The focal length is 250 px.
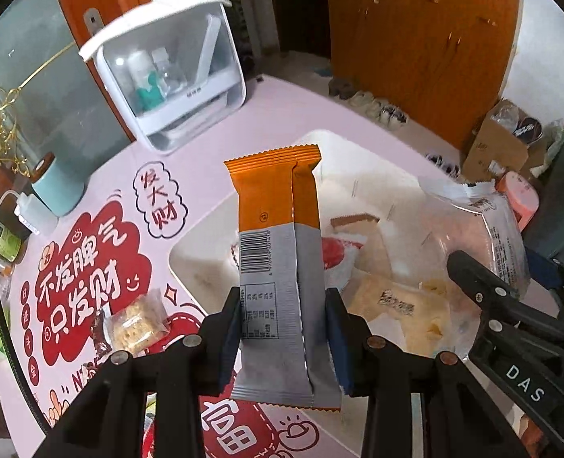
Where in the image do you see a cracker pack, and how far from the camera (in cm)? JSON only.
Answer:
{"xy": [137, 322], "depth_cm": 25.0}

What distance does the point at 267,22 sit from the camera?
2211mm

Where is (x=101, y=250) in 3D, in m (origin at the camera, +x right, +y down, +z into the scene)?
(-0.321, 0.037, 0.355)

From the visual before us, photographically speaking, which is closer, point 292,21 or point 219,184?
point 219,184

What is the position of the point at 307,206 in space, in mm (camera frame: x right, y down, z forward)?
(13, -11, 123)

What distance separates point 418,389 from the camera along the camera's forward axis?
0.059 m

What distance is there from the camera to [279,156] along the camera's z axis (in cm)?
13.2

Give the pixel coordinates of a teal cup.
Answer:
(59, 189)

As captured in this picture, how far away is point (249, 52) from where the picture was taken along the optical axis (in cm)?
243.3

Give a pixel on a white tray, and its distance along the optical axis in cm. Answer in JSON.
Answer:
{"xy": [198, 266], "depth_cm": 26.7}

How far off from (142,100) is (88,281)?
33.9cm

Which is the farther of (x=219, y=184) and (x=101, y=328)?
(x=219, y=184)

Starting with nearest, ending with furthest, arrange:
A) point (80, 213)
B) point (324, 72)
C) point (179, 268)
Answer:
point (179, 268), point (80, 213), point (324, 72)

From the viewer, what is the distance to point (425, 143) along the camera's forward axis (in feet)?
4.594

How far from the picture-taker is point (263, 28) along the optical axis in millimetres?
2265

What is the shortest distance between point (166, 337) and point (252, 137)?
1.214 feet

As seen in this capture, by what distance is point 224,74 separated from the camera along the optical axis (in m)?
0.411

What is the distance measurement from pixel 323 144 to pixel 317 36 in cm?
277.6

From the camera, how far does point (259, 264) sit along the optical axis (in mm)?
111

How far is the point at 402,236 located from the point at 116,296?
41.7 centimetres
